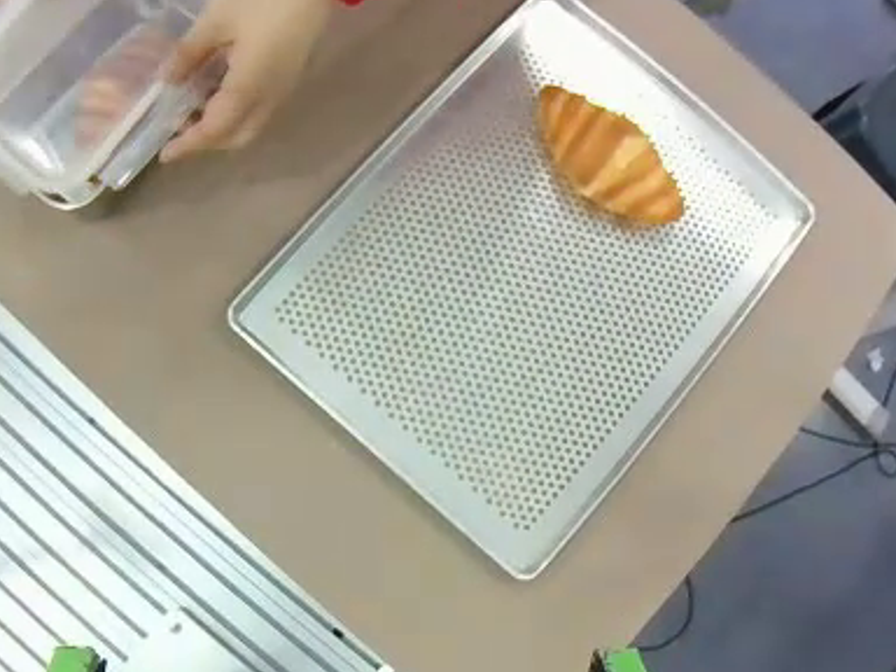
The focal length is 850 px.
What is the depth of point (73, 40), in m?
0.612
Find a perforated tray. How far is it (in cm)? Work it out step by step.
Location: (502, 341)
Endpoints: (385, 142), (678, 403)
Span in the image = sqrt((678 - 385)**2 + (403 - 142)**2) = 392 px
Physical span ~ 30.7 cm
Depth = focal length * physical span / span in the image = 850 * 30.7 / 392 = 66.6 cm
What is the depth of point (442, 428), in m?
0.631
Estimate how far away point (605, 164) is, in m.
0.603
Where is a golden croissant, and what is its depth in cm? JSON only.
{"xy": [603, 152], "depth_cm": 60.3}
